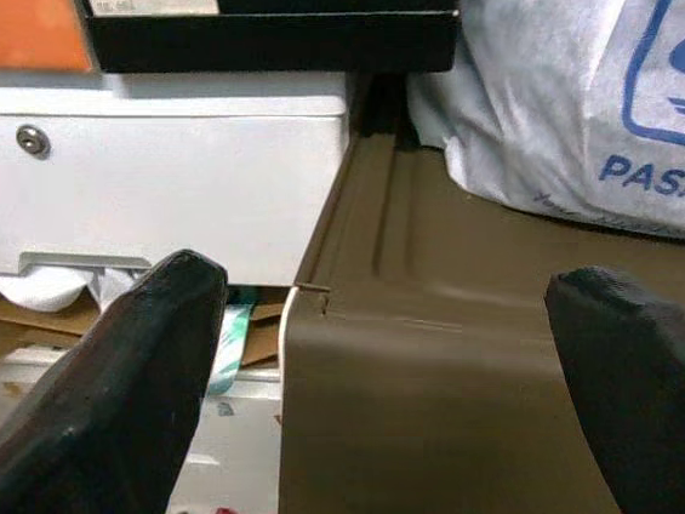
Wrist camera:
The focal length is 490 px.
Query: Camera-to-spot at pixel column 142, row 180 range? I need it in centimetres. Reply in plain English.
Result: It's about 35.4 cm away.
Query: Can you tell if the spot at pixel column 250, row 361 is more than 90 cm away from the camera?
Result: nope
Query: What's the distance between the spot at pixel column 369, row 153 and the spot at pixel column 614, row 286? I need it in centimetres. Reply in plain English.
Result: Around 24.7 cm, point to point.
Query: Which is the more faraway one, the spot at pixel column 601, row 164 or the spot at pixel column 594, row 315? Reply in plain English.
Result: The spot at pixel column 601, row 164 is farther.
